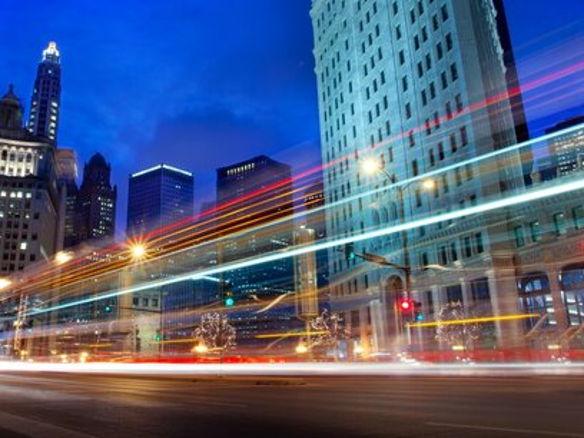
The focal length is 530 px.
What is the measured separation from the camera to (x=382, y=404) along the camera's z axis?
1240 cm

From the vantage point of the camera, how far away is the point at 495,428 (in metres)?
8.33

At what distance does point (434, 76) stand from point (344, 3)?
28.4 meters

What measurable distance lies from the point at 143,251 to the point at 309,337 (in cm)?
3936

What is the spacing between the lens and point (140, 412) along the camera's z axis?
11049 millimetres

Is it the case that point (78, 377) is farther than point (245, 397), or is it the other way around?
point (78, 377)

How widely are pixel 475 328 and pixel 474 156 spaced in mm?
15417

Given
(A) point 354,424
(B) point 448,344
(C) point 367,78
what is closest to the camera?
(A) point 354,424

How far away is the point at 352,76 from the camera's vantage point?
7324cm

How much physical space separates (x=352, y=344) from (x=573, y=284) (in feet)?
93.9

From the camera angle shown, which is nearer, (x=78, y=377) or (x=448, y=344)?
(x=78, y=377)

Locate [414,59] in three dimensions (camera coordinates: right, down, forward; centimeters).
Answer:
(1382, -1815, 6022)

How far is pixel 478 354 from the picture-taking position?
38221mm

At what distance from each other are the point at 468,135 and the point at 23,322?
191ft

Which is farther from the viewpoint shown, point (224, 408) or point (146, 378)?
point (146, 378)

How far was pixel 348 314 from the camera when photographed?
225 feet

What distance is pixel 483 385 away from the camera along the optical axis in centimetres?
1841

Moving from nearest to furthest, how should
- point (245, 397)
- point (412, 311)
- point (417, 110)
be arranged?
point (245, 397), point (412, 311), point (417, 110)

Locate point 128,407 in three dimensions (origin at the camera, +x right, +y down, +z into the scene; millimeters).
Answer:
(-3796, 4339, 12220)

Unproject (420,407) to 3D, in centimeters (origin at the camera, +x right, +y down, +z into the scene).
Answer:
(270, 398, 1165)

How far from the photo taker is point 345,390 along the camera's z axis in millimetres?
17504

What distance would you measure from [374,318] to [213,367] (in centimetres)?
2800

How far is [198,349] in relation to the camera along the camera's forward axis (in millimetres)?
59843
